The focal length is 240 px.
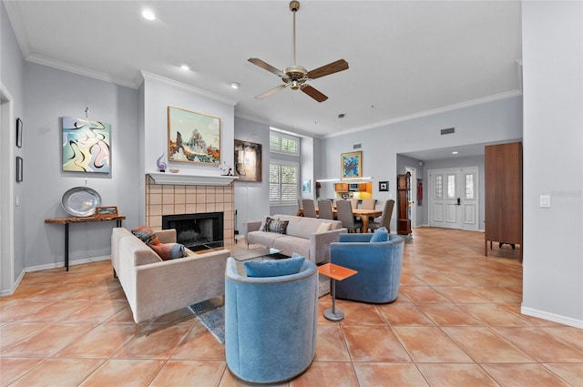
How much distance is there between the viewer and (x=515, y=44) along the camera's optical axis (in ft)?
11.4

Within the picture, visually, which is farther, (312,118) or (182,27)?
(312,118)

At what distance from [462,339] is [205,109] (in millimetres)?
5326

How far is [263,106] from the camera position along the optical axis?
595 cm

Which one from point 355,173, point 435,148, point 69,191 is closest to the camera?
point 69,191

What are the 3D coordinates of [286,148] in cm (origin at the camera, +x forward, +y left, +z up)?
(853, 17, 155)

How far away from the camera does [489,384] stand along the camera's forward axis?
4.99 ft

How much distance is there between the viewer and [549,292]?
2.29m

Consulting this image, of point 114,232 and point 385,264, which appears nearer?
point 385,264

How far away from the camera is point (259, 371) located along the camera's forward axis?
151 cm

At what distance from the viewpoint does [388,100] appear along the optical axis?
562 cm

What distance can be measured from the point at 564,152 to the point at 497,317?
5.38 feet

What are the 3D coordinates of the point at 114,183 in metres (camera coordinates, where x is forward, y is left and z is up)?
(4.43, 3.21, 0.18)

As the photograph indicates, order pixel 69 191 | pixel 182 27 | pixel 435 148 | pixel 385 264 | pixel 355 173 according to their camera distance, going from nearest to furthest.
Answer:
pixel 385 264
pixel 182 27
pixel 69 191
pixel 435 148
pixel 355 173

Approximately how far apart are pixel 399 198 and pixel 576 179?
4798 mm

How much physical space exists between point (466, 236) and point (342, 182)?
12.4 feet

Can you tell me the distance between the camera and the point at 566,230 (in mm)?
2217

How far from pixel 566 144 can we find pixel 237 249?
4.07m

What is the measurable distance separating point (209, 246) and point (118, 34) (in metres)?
3.31

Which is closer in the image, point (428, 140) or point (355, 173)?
point (428, 140)

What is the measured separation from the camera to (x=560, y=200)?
224cm

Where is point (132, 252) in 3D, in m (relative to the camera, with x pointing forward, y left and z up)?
(2.06, 1.34, -0.50)

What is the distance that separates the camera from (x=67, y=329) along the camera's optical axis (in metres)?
2.17
